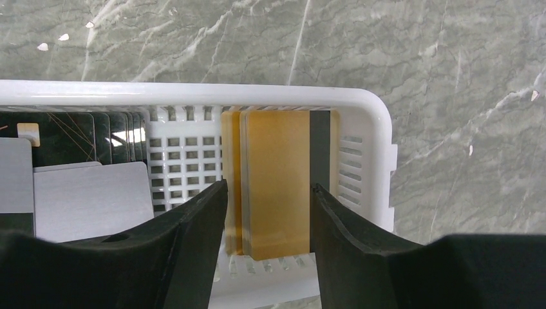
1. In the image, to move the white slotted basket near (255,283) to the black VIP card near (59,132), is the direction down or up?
Up
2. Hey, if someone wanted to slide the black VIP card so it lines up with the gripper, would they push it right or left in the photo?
Right
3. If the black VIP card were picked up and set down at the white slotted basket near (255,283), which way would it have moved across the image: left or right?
Right
